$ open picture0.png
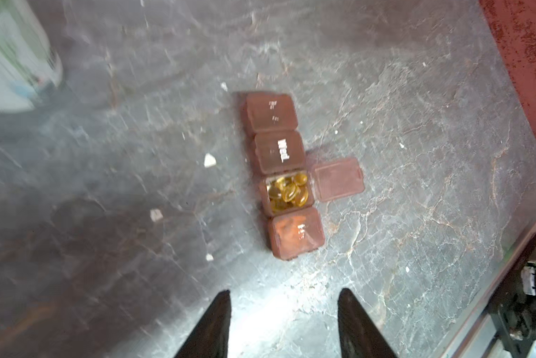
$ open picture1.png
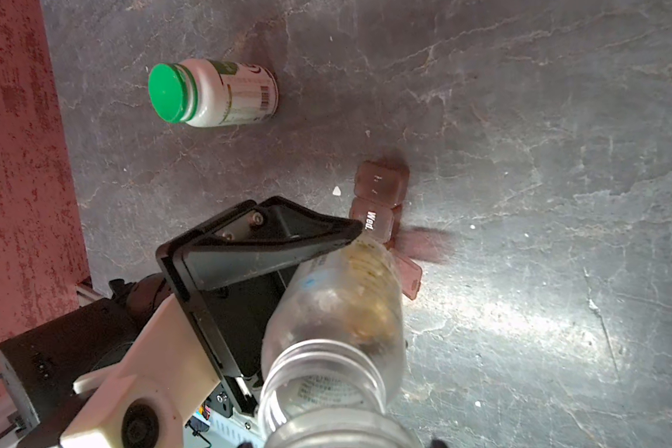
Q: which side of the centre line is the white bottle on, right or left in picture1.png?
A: left
